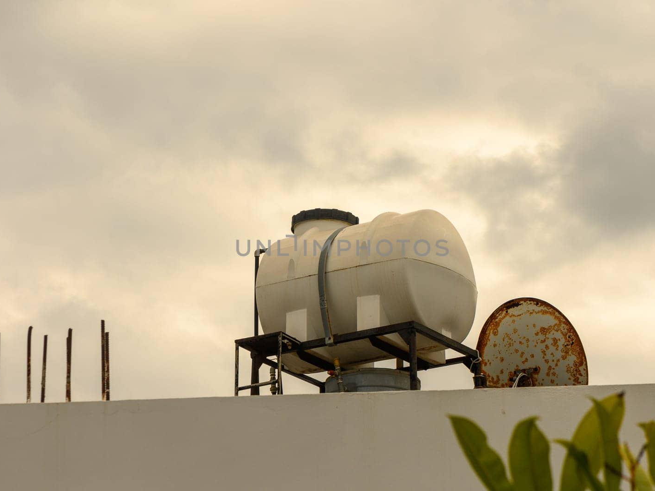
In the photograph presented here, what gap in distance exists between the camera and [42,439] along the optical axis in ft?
30.5

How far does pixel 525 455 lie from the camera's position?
2739 mm

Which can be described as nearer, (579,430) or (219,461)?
(579,430)

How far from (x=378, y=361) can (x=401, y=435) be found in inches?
157

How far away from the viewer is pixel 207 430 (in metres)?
9.01

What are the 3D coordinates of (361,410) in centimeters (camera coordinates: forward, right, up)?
(878, 33, -162)

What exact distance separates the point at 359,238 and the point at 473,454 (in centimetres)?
938

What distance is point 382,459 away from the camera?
8587mm

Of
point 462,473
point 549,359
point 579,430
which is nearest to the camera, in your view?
point 579,430

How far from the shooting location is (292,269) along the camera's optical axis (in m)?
12.5

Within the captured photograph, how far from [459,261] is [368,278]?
1.43 meters

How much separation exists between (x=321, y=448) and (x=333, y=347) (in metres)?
3.65

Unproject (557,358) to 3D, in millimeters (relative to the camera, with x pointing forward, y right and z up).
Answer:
(10975, 2823, -1386)

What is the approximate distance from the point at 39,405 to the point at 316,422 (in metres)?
2.96

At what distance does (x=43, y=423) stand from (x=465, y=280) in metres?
5.87

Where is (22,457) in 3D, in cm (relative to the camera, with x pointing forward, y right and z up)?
(927, -313, -218)

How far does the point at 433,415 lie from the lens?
8.63m

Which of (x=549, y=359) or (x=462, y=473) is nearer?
(x=462, y=473)

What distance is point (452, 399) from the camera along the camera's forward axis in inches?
344

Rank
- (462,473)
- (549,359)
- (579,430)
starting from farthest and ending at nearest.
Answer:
1. (549,359)
2. (462,473)
3. (579,430)

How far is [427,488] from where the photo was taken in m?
8.43

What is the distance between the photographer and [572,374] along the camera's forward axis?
1088 centimetres
